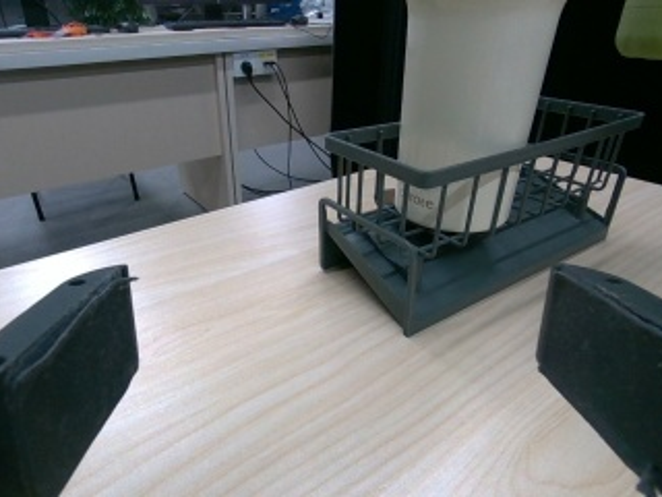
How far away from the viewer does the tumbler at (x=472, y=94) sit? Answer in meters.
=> The camera is 0.255 meters from the tumbler at (x=472, y=94).
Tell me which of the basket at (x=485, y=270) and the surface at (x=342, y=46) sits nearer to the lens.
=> The basket at (x=485, y=270) is in front.
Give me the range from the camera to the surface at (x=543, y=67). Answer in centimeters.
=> It's about 26.3 centimeters away.
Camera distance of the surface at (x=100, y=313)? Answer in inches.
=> The camera is 3.1 inches from the surface at (x=100, y=313).
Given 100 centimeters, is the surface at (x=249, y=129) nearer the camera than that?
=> No
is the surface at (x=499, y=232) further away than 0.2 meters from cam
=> Yes
